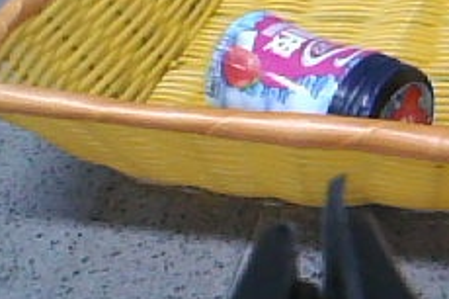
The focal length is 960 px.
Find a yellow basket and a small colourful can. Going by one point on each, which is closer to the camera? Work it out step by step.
Yellow basket: pixel (92, 61), depth ≈ 40.6 cm
Small colourful can: pixel (270, 67), depth ≈ 35.6 cm
Comparison: 35.6 < 40.6
Answer: small colourful can
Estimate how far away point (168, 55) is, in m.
0.442
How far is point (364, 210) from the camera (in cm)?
35.9
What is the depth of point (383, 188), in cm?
32.6
